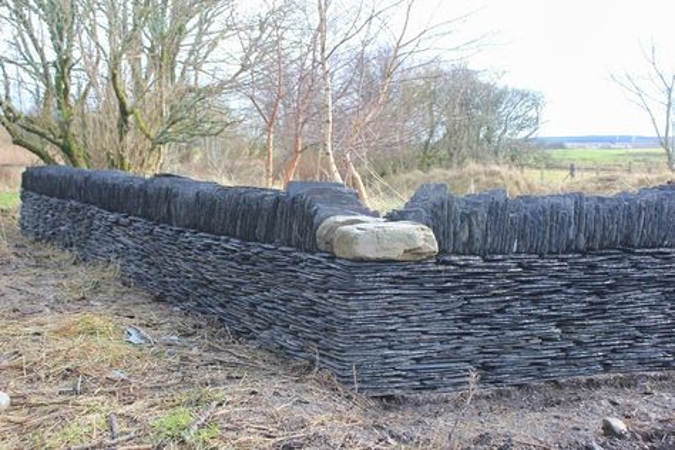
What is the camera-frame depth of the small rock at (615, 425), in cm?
274.0
